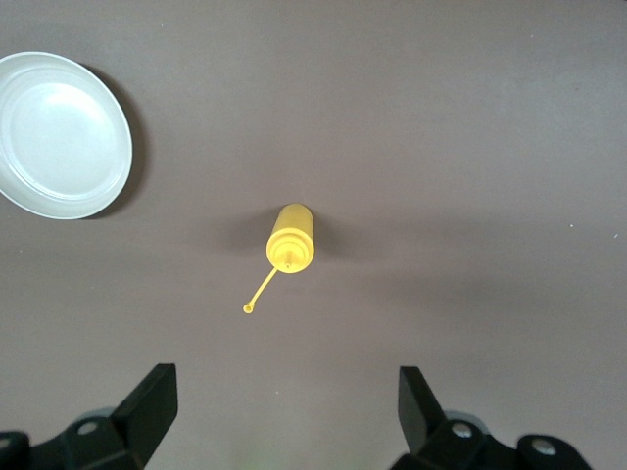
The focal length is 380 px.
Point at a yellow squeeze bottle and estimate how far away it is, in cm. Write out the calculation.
Position in the image: (290, 242)
Opposite edges: (267, 256), (303, 269)
Size in pixels = sqrt((303 - 267)**2 + (269 - 256)**2) = 38 px
Real size ~ 3.7 cm
Distance from the camera = focal length * real size / size in pixels = 380 * 3.7 / 38 = 37.0 cm
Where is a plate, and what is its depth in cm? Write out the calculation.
Position in the image: (66, 144)
Opposite edges: (66, 58), (66, 218)
Size in pixels = 218 - 58 = 160 px
Real size ~ 19.7 cm
Distance from the camera = focal length * real size / size in pixels = 380 * 19.7 / 160 = 46.8 cm
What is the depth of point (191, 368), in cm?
57.0
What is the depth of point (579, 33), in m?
0.442
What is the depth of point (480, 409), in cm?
58.0
